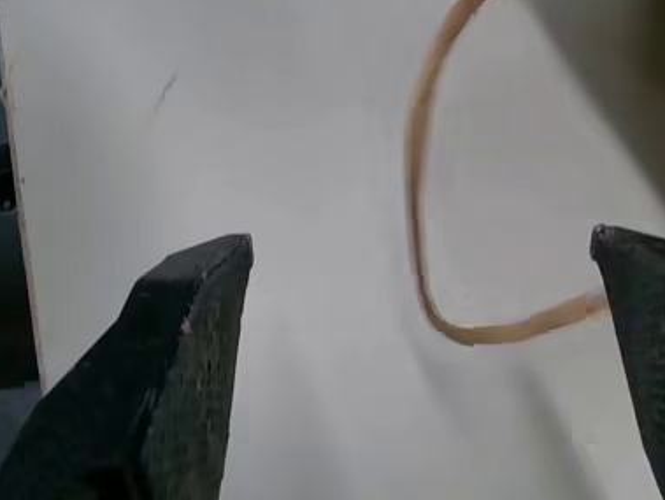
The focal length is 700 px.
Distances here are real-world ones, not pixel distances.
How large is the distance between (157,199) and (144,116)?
0.095ft

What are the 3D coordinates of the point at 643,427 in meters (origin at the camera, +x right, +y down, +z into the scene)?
(0.039, 0.022, 0.088)

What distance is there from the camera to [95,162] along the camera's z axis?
201 mm

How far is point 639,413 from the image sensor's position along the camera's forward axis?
0.293 feet

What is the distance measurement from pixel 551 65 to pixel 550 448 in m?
0.119

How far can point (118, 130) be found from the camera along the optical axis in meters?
0.205

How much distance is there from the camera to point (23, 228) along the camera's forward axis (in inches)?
7.58

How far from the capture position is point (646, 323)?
8.5 centimetres

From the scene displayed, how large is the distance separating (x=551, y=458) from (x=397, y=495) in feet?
0.122

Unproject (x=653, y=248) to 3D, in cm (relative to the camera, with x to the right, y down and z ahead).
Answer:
(4.1, 0.0, 8.7)

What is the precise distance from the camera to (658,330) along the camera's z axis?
0.082 meters

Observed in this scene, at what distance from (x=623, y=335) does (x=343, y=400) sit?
8.7 centimetres

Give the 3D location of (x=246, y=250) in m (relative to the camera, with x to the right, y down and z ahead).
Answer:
(-0.012, 0.000, 0.100)

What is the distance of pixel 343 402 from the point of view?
0.168m

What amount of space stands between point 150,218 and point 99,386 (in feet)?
0.435

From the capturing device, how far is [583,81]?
0.215 m

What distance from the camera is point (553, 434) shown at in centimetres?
16.6
